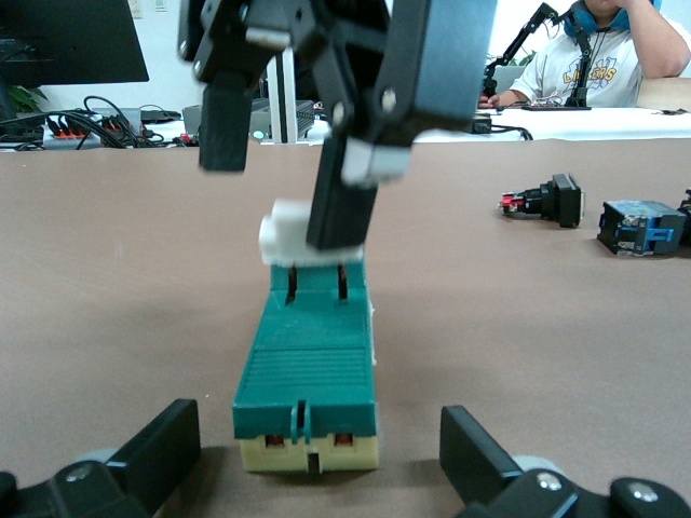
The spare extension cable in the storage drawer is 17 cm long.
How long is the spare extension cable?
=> 17 cm
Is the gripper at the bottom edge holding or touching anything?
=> No, nothing between its fingers
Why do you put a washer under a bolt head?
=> It spreads the clamping load over a larger area and protects the surface.
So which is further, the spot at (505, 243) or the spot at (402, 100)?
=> spot at (505, 243)
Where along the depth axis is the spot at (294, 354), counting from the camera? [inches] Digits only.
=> 5.6
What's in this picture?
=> A wrist-camera view of a brown tabletop with a teal, white and cream component in the middle, black gripper fingers at the bottom edge, another black gripper above, and a person seated in the background.
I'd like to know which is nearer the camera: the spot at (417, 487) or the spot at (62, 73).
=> spot at (417, 487)
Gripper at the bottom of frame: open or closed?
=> Open
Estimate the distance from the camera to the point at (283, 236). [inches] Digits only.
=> 6.5
